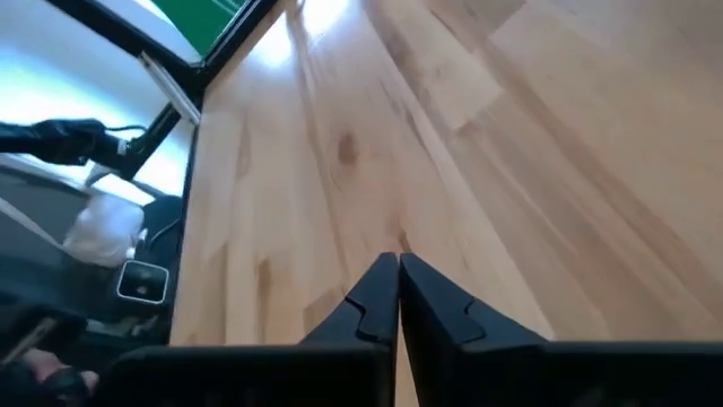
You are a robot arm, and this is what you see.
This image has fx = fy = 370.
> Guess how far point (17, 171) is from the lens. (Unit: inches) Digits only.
57.2
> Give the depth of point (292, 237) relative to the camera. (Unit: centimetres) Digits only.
28.3
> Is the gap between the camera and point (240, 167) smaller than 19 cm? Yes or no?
no
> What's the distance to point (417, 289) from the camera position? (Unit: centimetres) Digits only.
8.2
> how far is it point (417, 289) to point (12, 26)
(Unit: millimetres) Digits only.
3445
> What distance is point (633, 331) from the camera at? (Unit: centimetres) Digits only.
12.4
